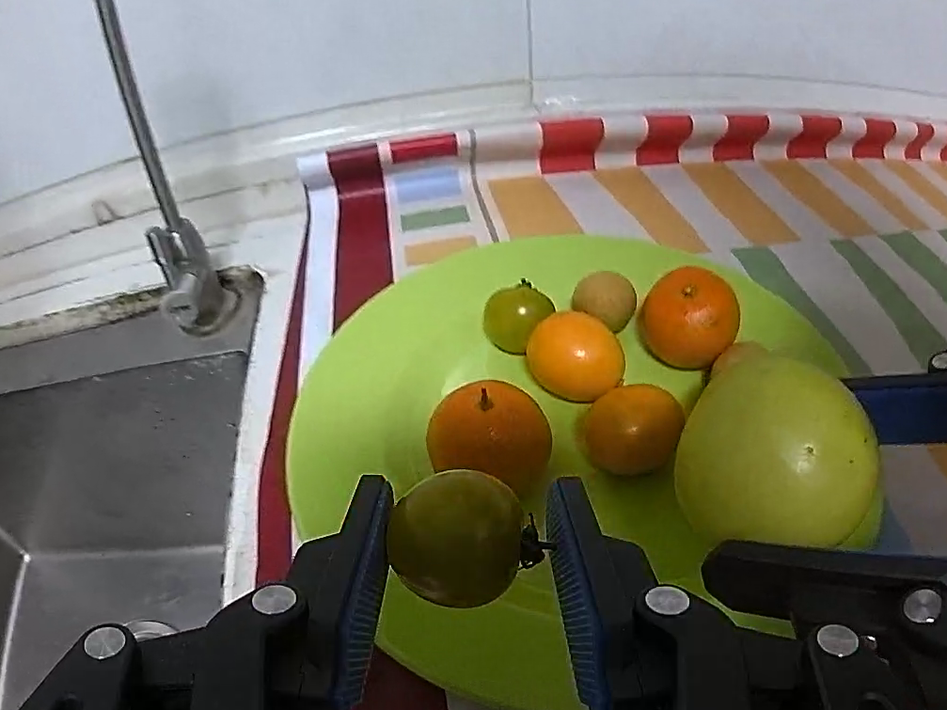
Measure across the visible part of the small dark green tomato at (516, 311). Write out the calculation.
Real span ≈ 2.8 cm
Edge pixels: (493, 343), (534, 288)
Apparent span = √((534 - 493)² + (343 - 288)²) = 69 px
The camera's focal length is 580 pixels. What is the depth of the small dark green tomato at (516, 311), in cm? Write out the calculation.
Depth = focal length · real span / apparent span = 580 · 2.8 / 69 = 23.5 cm
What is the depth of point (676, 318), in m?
0.215
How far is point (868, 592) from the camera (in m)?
0.077
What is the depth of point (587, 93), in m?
0.362
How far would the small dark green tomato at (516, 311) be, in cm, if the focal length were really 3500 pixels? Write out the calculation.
Depth = focal length · real span / apparent span = 3500 · 2.8 / 69 = 142.0 cm
